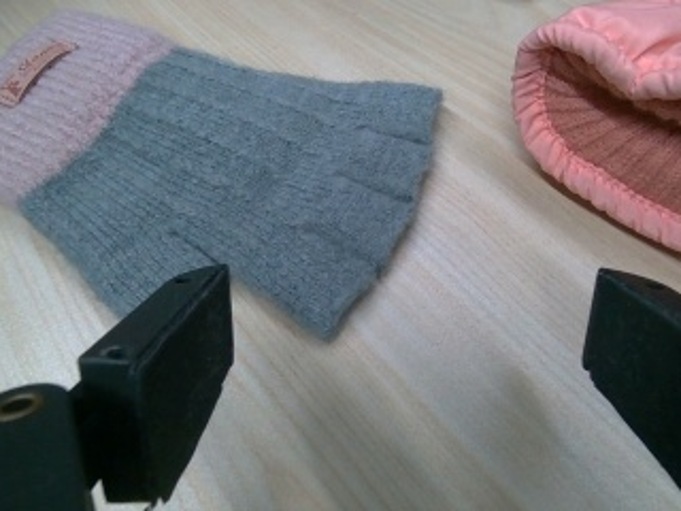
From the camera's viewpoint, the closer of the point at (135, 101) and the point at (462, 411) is the point at (462, 411).
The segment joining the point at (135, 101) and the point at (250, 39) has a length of 5.9 cm.
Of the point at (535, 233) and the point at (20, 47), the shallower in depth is the point at (535, 233).
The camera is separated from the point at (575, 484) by 10.7 cm.
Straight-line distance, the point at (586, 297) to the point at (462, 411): 4.9 cm.
